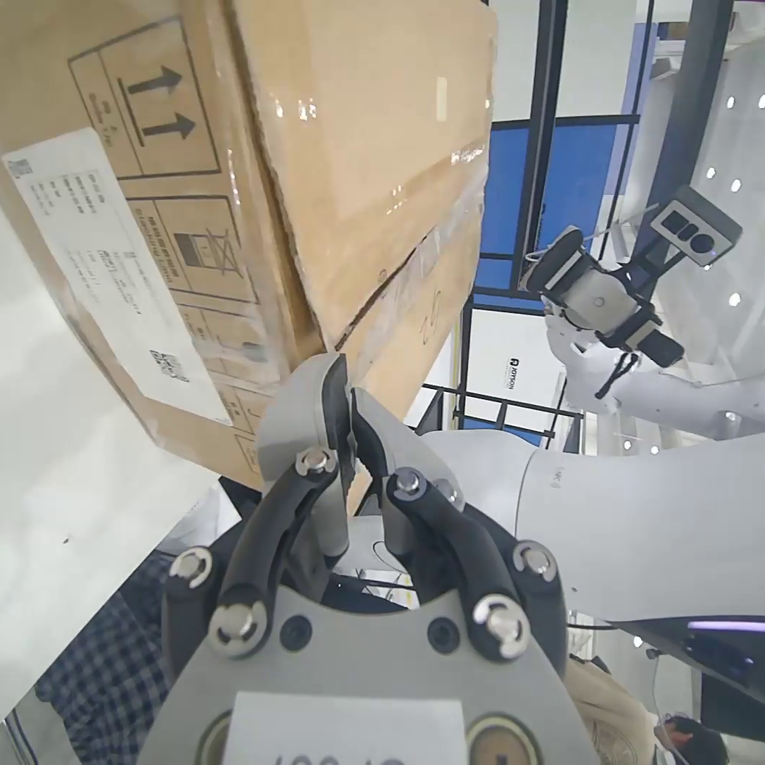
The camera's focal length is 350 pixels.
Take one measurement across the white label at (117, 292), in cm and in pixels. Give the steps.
Real span: about 12.8 cm
Opposite edges: (47, 140), (170, 405)
Span in pixels = sqrt((170 - 47)^2 + (405 - 140)^2) = 292 px
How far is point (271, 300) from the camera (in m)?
0.11
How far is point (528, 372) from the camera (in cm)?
351.5
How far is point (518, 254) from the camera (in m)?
0.99
